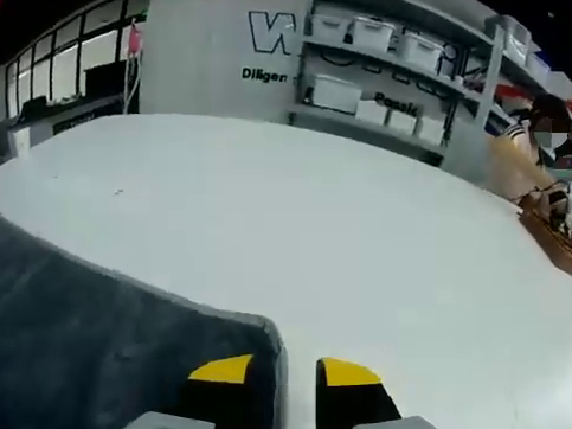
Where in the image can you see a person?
[547,174]

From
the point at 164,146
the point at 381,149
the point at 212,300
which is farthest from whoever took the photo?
the point at 381,149

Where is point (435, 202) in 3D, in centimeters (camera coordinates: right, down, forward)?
(30.4, -3.3, 44.7)

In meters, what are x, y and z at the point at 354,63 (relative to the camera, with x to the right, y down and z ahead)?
(0.647, -1.442, 1.993)

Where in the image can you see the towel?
(52, 340)

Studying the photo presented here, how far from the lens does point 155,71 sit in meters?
2.13

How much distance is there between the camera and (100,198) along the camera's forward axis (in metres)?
0.28

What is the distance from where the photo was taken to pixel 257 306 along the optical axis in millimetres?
180

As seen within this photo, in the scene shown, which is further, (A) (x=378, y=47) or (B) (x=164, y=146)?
(A) (x=378, y=47)

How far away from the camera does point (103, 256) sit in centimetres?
19.1

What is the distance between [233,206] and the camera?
0.30 metres

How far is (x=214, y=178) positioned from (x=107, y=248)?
19.4 cm

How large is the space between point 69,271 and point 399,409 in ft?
0.95

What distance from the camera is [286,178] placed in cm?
39.7

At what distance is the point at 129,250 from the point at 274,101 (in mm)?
2381

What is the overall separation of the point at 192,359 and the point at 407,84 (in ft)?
8.58

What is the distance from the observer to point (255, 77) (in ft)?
7.22

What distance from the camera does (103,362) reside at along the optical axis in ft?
0.35

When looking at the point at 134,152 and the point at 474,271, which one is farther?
the point at 134,152
